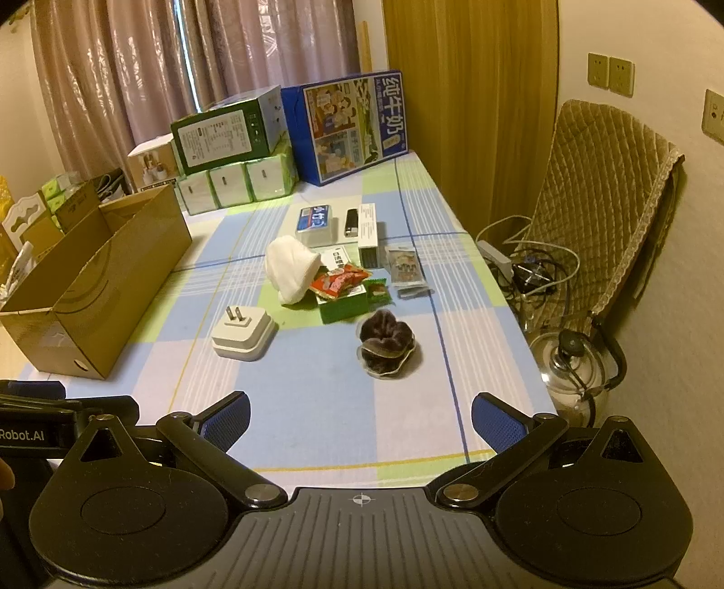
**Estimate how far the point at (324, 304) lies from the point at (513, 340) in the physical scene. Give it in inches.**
~8.5 inches

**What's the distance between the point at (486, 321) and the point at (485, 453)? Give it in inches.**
~6.4 inches

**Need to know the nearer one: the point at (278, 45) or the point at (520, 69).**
the point at (520, 69)

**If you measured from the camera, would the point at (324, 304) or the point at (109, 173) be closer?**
the point at (324, 304)

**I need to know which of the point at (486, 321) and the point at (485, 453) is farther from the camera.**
the point at (486, 321)

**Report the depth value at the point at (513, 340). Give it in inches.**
~13.7 inches

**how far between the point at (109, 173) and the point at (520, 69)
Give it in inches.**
~74.9 inches

